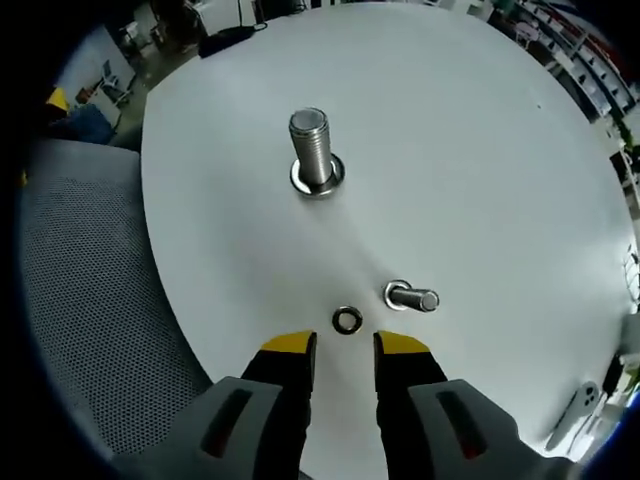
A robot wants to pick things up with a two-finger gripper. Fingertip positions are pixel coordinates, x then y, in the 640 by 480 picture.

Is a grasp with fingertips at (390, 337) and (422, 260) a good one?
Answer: Yes

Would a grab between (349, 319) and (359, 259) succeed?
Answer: No

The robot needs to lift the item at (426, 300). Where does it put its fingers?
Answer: [[401, 327], [412, 269]]

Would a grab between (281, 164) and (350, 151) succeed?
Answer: Yes

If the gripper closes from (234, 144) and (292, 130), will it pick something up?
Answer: No

